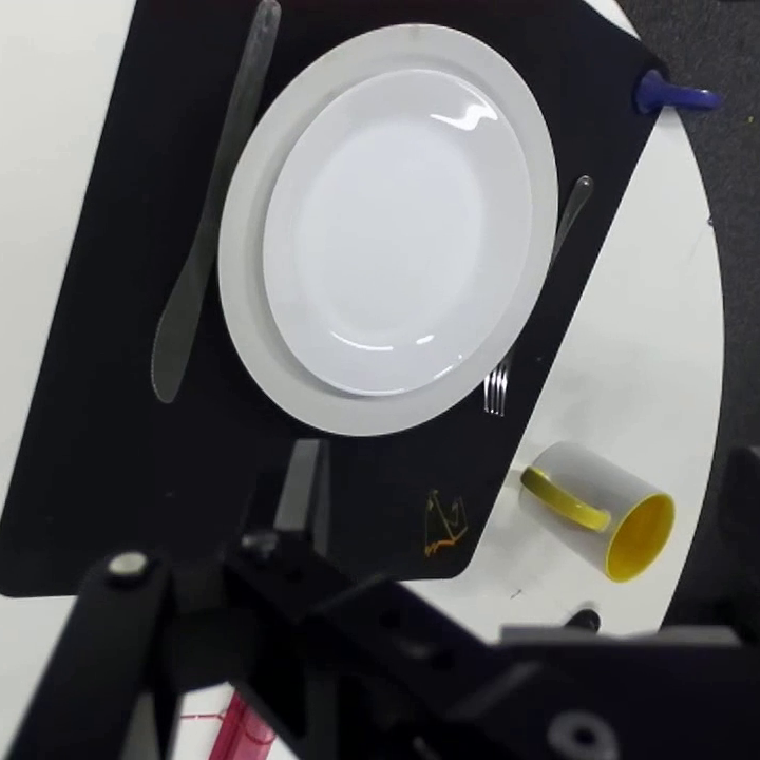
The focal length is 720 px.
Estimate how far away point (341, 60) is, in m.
0.36
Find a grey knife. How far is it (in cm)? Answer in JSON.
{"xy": [177, 323], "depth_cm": 39.0}
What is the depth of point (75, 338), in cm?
36.5
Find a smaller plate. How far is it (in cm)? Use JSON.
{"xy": [398, 220], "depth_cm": 43.3}
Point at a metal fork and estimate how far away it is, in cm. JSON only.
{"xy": [497, 381], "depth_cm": 54.3}
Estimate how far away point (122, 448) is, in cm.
40.1
